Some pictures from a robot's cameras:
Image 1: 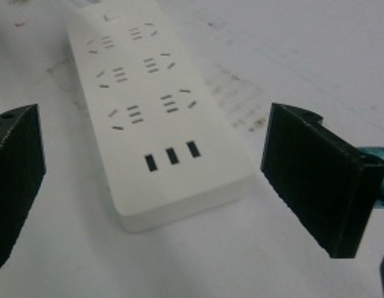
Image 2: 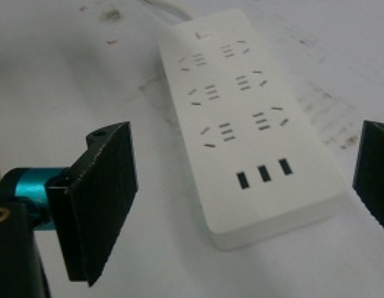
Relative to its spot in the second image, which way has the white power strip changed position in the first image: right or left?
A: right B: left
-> B
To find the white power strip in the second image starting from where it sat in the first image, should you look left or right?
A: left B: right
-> B
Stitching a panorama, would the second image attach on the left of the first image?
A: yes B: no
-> A
